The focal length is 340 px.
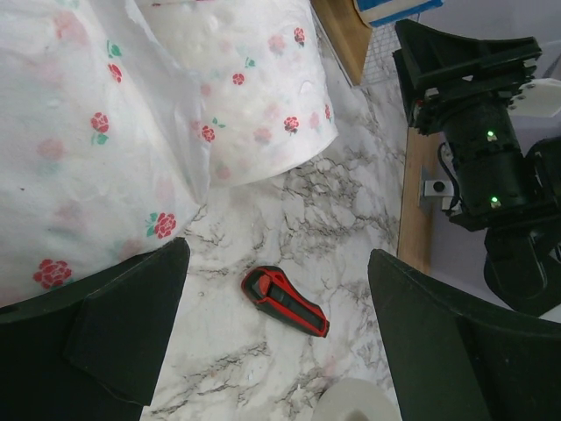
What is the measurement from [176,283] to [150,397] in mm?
46

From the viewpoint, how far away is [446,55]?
1.026ft

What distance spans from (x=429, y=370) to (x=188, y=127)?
105 millimetres

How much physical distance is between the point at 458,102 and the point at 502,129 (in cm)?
4.4

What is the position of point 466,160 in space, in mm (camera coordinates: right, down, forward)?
(163, -48, 302)

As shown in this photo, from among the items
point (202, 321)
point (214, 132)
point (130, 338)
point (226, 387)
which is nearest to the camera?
point (130, 338)

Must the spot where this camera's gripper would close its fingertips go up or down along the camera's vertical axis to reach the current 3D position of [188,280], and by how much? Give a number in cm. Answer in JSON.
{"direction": "down", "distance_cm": 3.0}

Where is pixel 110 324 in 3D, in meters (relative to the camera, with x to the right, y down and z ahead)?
(-0.047, 0.030, 0.094)

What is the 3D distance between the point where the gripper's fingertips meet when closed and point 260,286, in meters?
0.159

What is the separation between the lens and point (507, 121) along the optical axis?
298mm

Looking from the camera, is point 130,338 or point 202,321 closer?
point 130,338

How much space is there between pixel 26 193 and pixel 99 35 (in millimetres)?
48

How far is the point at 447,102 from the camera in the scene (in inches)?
12.07

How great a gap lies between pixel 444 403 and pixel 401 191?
25.60 inches

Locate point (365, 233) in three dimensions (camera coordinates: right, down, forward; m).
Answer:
(0.128, 0.030, 0.536)

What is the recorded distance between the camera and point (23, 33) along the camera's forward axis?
81mm

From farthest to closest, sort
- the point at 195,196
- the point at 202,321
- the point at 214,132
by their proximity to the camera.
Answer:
the point at 202,321, the point at 214,132, the point at 195,196

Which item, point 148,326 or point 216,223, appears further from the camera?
point 216,223

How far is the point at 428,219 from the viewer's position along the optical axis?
32.39 inches

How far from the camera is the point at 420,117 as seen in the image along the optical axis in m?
0.336

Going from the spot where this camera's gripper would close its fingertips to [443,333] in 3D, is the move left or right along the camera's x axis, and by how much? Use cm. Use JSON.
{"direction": "right", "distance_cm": 4.4}

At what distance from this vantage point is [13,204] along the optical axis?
0.086 meters

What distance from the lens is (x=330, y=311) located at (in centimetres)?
44.3

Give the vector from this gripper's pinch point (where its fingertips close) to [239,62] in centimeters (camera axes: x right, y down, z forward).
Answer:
(-1.5, -9.5, 2.4)

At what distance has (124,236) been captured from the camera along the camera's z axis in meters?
0.107

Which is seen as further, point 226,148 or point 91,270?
point 226,148

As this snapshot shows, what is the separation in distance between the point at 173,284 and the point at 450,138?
0.286 meters
